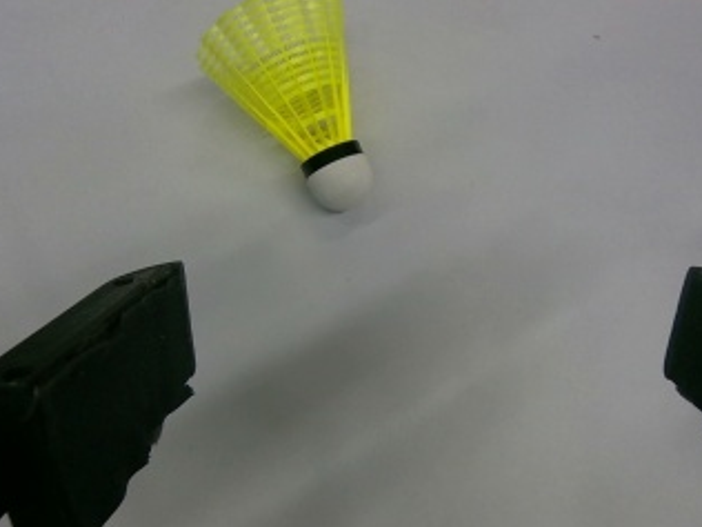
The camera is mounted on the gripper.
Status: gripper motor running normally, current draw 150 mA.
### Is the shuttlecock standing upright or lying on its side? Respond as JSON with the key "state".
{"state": "lying on its side"}

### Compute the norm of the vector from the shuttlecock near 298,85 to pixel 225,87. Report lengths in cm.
3.3 cm

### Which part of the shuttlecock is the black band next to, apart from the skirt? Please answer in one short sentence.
The black band is next to the rounded tip of the shuttlecock.

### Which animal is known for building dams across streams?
The beaver

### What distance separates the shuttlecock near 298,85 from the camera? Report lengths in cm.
18.3 cm

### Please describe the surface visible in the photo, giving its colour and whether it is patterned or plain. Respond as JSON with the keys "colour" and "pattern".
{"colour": "light grey-white", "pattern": "plain"}

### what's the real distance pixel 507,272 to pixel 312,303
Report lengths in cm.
8.6 cm

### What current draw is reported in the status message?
150 mA

